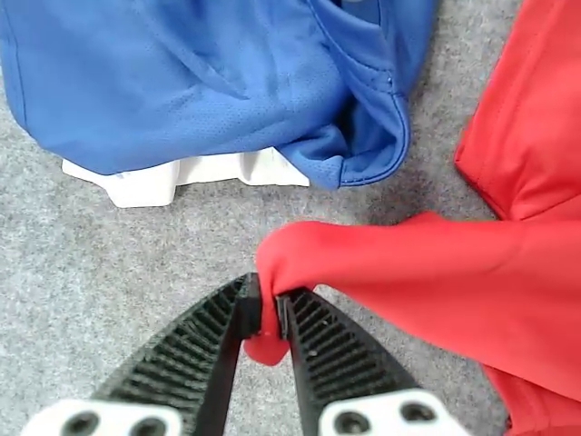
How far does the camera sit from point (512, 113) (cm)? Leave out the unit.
17.6
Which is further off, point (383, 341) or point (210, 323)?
point (383, 341)
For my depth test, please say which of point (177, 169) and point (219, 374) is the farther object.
point (177, 169)
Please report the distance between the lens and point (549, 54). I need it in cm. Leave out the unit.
16.8
